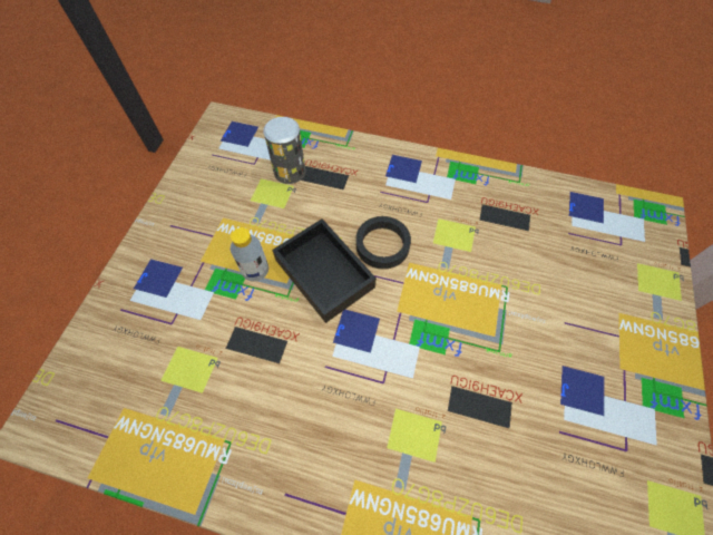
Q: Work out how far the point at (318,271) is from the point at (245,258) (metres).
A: Around 0.135 metres.
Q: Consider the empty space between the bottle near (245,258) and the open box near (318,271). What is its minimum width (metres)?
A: Around 0.015 metres.
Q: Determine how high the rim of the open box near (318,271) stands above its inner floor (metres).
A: Around 0.031 metres.
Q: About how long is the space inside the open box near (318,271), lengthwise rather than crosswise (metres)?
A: Around 0.142 metres.
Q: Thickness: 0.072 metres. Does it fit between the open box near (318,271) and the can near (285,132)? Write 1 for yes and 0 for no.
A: 1
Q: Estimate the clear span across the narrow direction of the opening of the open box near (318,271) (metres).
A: Around 0.095 metres.
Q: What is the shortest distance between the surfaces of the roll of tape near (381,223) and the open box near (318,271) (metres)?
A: Around 0.016 metres.
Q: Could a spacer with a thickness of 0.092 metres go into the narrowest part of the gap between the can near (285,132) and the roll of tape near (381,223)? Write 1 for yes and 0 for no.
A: 1
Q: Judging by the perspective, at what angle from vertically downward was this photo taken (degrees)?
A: Around 29 degrees.
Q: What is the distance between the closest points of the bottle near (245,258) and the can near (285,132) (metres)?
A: Around 0.173 metres.
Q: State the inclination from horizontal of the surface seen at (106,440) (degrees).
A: Around 0 degrees.
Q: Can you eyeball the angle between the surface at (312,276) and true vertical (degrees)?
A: Around 90 degrees.
